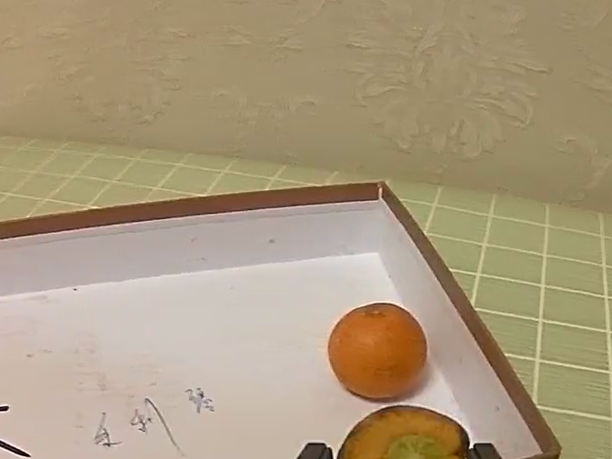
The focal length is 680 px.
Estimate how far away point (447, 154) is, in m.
0.488
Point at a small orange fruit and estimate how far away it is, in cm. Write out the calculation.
Position in the image: (375, 344)
Endpoints: (327, 351), (426, 351)
Span in the image = 426 - 327 = 99 px
Actual span ≈ 4.1 cm
Distance = focal length × actual span / span in the image = 680 × 4.1 / 99 = 28.2 cm
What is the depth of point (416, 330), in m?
0.287
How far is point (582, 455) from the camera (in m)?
0.275
